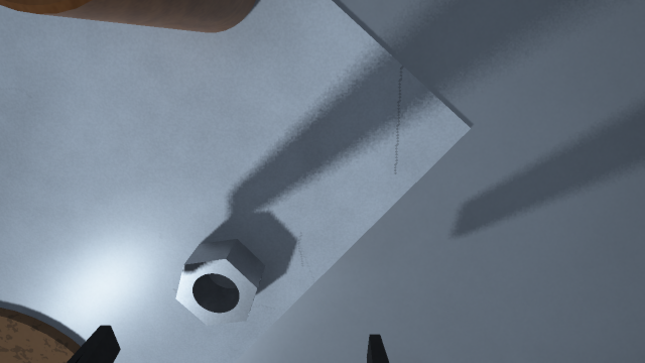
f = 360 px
The Euclidean distance from the nut @ (x=213, y=294) to the point at (x=43, y=267) measures 7 cm.
The depth of the point at (x=482, y=295) is 13 cm.
The actual distance between the point at (x=482, y=295) and the point at (x=561, y=229) is close to 4 cm.
The point at (x=43, y=267) is at a depth of 14 cm.
The z-distance from the camera to the nut @ (x=213, y=294) is 13 cm.
The point at (x=369, y=200) sits 12 cm from the camera.
